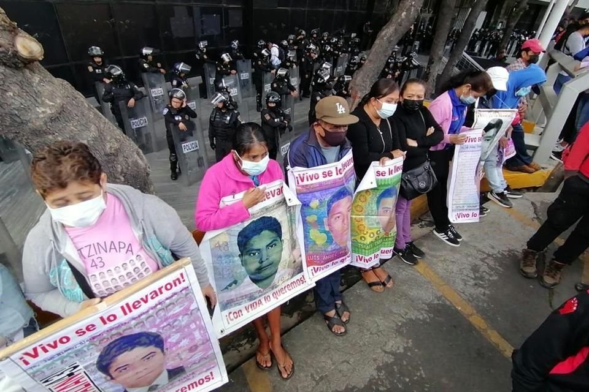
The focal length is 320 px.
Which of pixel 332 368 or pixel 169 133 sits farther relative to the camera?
pixel 169 133

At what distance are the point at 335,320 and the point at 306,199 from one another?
1221mm

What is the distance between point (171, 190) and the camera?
550 centimetres

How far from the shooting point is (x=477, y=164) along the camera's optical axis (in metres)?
3.68

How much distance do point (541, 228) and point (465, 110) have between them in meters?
1.51

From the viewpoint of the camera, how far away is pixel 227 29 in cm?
1149

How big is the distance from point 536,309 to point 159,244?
359 centimetres

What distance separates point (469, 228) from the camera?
170 inches

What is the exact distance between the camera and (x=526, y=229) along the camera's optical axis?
440cm

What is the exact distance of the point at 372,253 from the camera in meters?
2.99

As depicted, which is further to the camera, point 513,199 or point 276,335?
point 513,199

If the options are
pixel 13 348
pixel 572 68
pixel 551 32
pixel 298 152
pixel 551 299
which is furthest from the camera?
pixel 551 32

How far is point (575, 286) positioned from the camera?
3539 mm

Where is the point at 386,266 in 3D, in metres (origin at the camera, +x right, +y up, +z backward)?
(1.02, -0.79, -3.59)

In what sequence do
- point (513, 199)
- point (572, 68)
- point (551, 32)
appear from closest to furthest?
point (513, 199) < point (572, 68) < point (551, 32)

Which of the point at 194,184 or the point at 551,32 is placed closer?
the point at 194,184

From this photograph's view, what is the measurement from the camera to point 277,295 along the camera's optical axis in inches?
99.1

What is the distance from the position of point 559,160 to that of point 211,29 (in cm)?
1046

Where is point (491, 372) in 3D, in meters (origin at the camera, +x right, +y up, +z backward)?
(1.60, -1.44, -2.64)

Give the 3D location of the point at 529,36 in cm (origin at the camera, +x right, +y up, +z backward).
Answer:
(1627, 1108, -2247)

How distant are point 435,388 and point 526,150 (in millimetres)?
4473

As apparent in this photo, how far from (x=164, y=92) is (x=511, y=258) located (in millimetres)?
7460

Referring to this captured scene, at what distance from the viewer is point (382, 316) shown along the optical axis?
302cm
